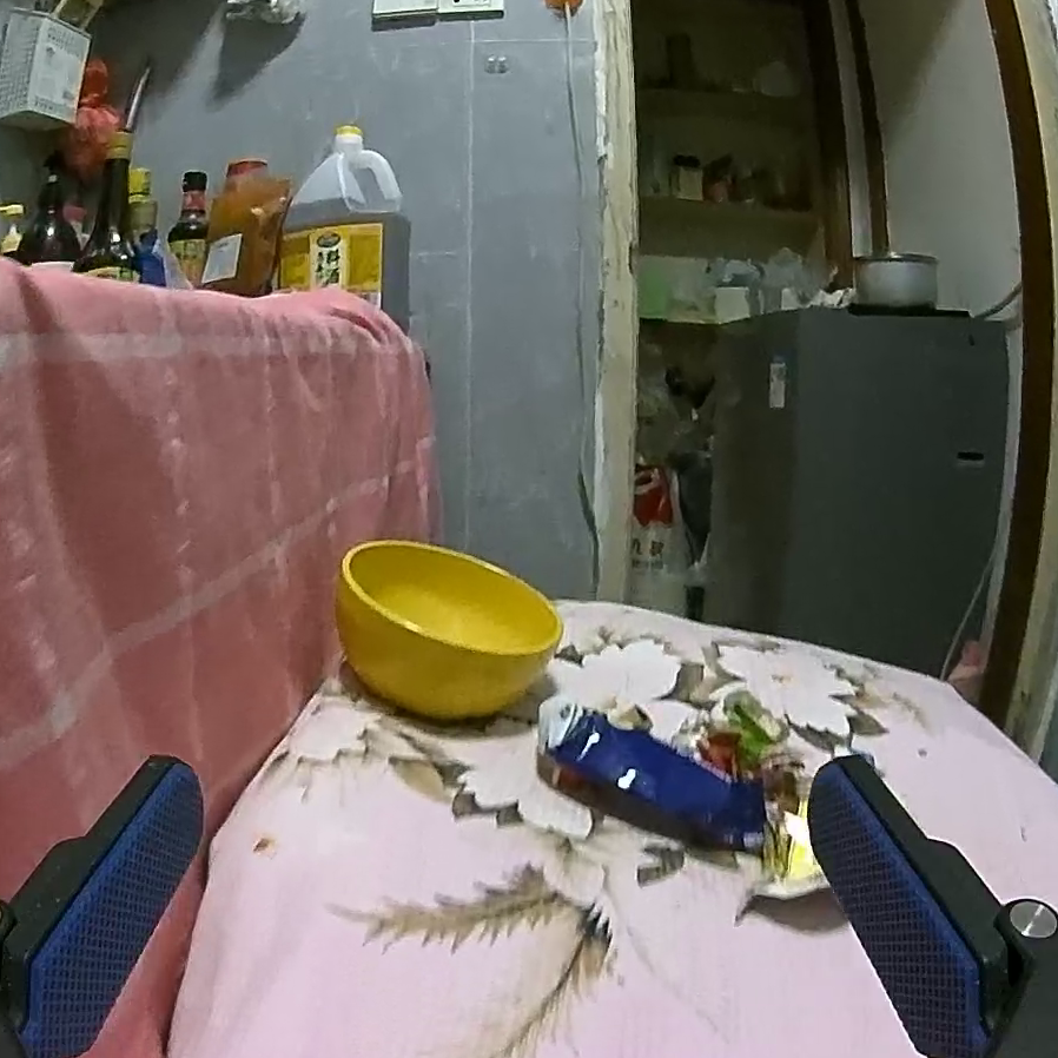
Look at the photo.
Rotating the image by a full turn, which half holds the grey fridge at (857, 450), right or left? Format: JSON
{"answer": "right"}
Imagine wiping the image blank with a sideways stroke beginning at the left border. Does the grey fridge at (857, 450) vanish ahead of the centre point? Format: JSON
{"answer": "no"}
